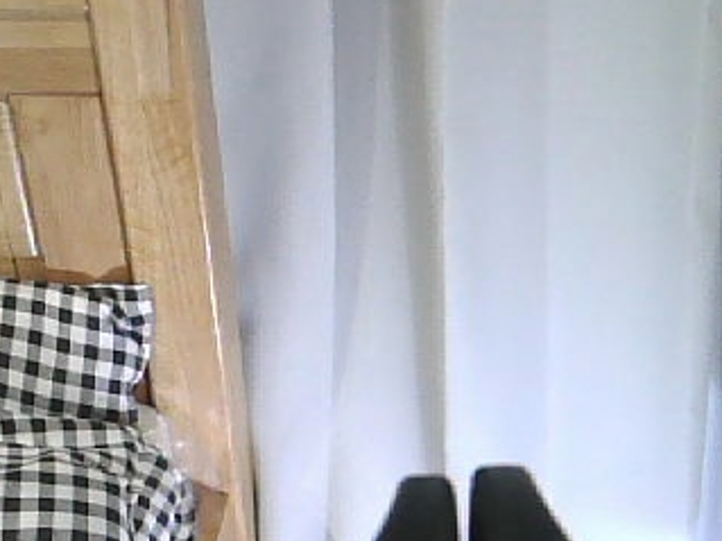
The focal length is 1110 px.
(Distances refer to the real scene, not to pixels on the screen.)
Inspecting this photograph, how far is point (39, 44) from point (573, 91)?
393mm

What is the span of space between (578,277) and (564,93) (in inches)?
6.19

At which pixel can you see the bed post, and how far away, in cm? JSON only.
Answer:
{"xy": [155, 114], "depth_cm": 79.4}

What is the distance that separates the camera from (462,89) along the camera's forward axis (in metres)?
0.837

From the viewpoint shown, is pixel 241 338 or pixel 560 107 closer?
pixel 560 107

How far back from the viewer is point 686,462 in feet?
3.221

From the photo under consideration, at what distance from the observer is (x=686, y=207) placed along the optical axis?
2.938ft

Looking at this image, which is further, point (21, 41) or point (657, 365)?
point (657, 365)

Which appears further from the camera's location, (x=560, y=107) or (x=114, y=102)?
(x=560, y=107)

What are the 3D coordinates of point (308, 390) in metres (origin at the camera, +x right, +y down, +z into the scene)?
(-0.045, 0.105, 0.990)

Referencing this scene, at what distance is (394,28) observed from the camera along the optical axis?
33.87 inches

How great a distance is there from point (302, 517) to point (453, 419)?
0.585 feet

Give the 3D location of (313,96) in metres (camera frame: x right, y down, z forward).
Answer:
(-0.038, -0.142, 0.919)

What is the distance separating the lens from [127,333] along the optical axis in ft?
2.824

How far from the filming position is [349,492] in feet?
3.304

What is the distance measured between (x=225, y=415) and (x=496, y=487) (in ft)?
2.669

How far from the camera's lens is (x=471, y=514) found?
108 millimetres

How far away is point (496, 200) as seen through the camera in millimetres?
888
